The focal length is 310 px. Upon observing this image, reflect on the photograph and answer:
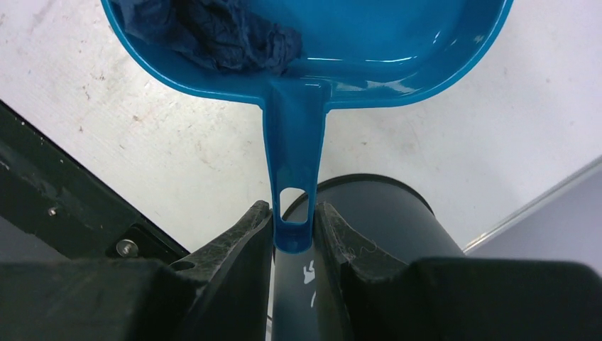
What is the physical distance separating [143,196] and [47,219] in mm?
137

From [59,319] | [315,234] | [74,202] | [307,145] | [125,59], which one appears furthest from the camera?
[74,202]

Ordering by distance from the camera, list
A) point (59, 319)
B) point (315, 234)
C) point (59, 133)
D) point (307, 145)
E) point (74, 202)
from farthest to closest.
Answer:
point (74, 202) > point (59, 133) > point (315, 234) > point (307, 145) > point (59, 319)

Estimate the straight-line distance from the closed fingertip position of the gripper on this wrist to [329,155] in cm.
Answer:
24.6

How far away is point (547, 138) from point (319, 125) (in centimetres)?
41.9

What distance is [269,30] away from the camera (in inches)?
4.20

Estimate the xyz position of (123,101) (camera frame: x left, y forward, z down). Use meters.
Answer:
(0.205, 0.357, -0.080)

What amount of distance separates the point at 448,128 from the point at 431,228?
5.22 inches

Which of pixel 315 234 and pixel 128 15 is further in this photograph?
pixel 315 234

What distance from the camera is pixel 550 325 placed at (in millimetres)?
29

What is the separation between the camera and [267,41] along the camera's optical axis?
0.351ft

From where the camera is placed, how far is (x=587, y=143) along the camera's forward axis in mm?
393

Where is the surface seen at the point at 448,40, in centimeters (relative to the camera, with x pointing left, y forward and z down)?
(-5.0, 10.3, -4.4)

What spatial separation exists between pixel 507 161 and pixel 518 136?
3.4cm

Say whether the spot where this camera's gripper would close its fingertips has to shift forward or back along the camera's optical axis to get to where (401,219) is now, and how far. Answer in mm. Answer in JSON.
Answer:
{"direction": "forward", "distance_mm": 169}

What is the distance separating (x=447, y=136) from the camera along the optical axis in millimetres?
383

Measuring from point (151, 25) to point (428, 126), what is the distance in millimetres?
350

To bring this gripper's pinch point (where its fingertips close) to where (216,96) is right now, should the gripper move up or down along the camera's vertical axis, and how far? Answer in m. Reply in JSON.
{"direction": "up", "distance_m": 0.042}

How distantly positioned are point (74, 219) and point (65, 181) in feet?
0.18

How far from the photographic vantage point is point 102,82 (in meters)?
0.35

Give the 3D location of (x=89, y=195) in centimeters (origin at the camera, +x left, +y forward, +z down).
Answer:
(27.4, 40.0, 3.4)

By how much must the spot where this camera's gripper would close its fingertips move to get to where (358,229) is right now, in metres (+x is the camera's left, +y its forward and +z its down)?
(-0.060, 0.147, 0.039)

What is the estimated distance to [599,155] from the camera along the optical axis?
400 mm

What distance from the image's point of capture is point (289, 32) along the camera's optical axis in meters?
0.11

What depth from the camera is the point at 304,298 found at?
0.850 ft

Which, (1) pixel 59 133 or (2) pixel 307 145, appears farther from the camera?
(1) pixel 59 133

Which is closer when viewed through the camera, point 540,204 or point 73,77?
point 73,77
